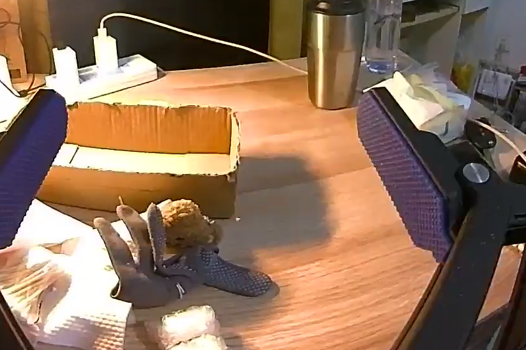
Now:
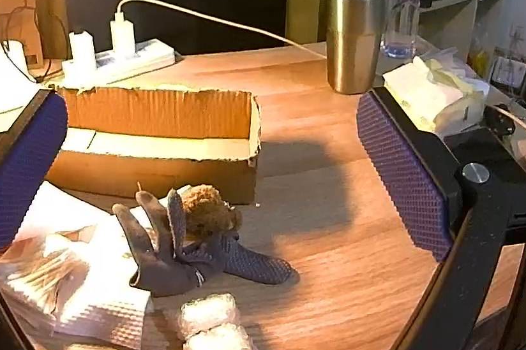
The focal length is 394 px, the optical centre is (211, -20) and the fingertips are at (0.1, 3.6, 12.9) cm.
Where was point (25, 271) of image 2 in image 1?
[8, 282]
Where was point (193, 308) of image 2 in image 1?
[173, 320]
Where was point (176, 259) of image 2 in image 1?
[156, 272]
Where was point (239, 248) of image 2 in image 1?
[218, 261]
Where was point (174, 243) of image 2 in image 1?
[154, 256]
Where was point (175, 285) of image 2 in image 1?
[156, 297]
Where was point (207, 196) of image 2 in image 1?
[186, 210]
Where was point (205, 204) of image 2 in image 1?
[185, 218]
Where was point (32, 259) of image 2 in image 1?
[15, 270]
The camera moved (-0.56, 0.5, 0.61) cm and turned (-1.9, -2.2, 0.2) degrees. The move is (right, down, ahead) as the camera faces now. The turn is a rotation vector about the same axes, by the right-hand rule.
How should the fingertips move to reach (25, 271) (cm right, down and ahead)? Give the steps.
In image 1: (8, 282)
Lens distortion: too large to triangulate
Depth: about 21.9 cm
Right of the camera: about -14.6 cm
Down from the camera: about 22.8 cm
From the fingertips = (right, down, depth) - fingertips = (-14.6, 22.8, 21.9) - (0.1, 3.6, 12.9) = (-14.7, 19.2, 9.0) cm
If I closed now, would that point be between the fingertips? no
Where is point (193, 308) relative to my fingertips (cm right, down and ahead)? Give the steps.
In image 1: (173, 320)
Lens distortion: too large to triangulate
Depth: about 20.0 cm
Right of the camera: about -1.3 cm
Down from the camera: about 22.6 cm
From the fingertips = (right, down, depth) - fingertips = (-1.3, 22.6, 20.0) - (0.1, 3.6, 12.9) = (-1.4, 19.0, 7.1) cm
If I closed now, would that point be between the fingertips? no
